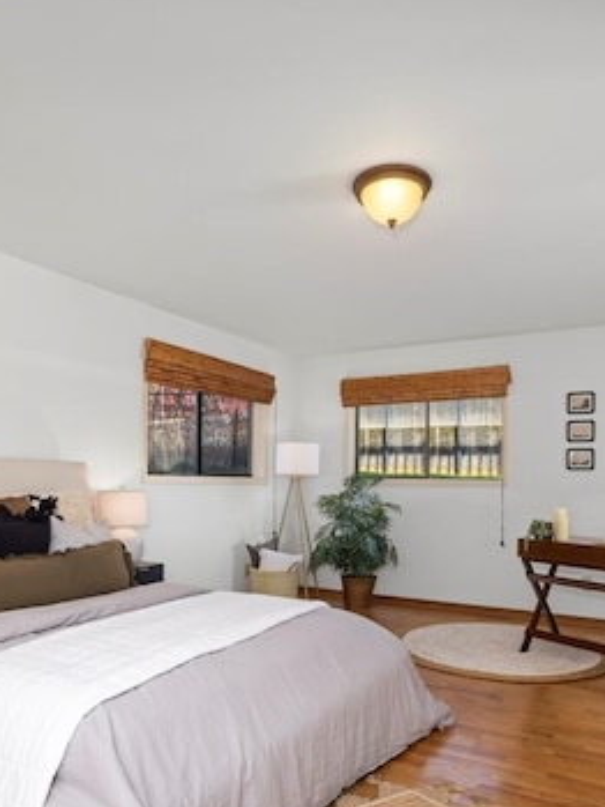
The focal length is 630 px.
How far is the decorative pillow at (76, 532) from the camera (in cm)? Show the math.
Endpoints: (50, 533), (111, 537)
True span ~ 29.7 cm
Span in pixels = sqrt((111 - 50)**2 + (537 - 533)**2) = 61 px
Distance from the camera = focal length * true span / span in pixels = 630 * 29.7 / 61 = 306.7 cm
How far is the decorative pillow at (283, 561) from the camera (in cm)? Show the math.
Endpoints: (258, 556), (302, 561)
True span ~ 37.6 cm
Span in pixels = sqrt((302 - 258)**2 + (561 - 556)**2) = 44 px
Distance from the camera = focal length * true span / span in pixels = 630 * 37.6 / 44 = 538.4 cm
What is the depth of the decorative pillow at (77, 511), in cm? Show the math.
Endpoints: (56, 511), (94, 511)
True span ~ 22.3 cm
Span in pixels = 94 - 56 = 38 px
Distance from the camera = focal length * true span / span in pixels = 630 * 22.3 / 38 = 369.7 cm
